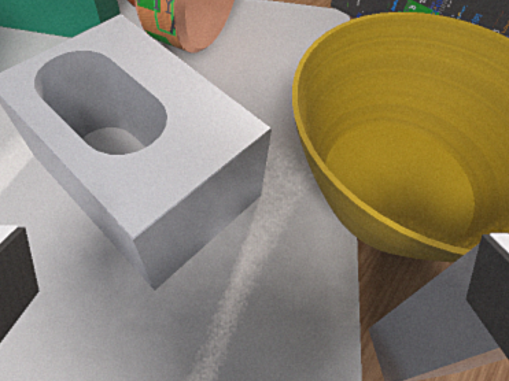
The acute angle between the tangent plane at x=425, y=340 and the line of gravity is 0°.
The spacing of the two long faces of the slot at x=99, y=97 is 3.7 cm.
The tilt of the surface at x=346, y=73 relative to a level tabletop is 68°.
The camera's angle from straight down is 31°.
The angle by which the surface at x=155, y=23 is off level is 82°.
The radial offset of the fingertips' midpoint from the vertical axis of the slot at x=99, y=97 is 11.0 cm.
